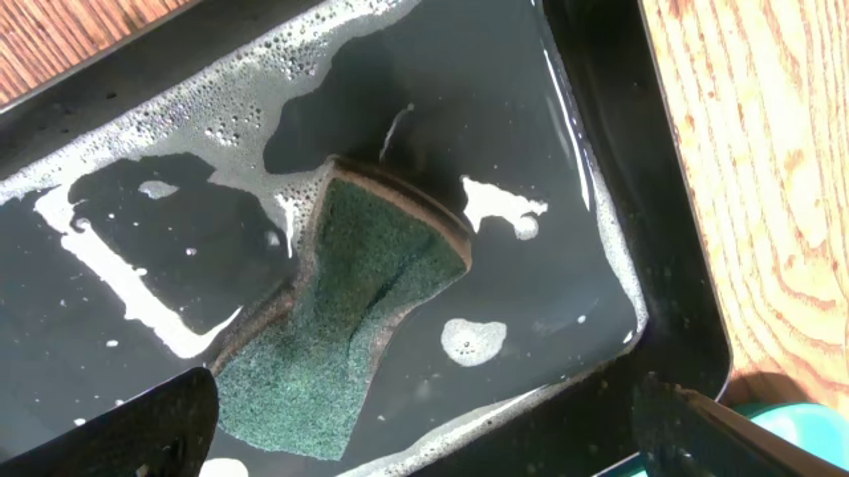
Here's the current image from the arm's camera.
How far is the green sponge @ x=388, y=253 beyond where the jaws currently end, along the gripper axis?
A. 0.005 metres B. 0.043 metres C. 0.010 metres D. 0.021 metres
B
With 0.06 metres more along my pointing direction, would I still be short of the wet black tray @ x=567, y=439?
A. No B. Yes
A
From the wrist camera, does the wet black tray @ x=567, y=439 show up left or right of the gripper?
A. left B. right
B
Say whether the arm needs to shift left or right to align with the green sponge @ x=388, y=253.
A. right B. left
B
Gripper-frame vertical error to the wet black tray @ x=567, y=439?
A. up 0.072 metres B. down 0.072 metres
B
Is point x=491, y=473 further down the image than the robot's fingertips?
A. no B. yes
B
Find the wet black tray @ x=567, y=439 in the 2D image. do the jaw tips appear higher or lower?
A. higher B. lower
A
